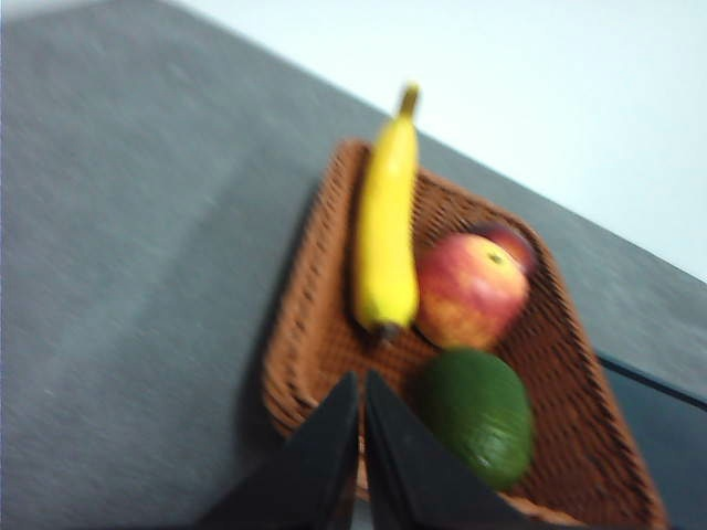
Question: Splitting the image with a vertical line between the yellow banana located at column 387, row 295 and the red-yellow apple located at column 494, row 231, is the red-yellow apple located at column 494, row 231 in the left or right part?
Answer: Right.

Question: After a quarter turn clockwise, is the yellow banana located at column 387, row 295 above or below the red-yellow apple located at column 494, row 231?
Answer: Above.

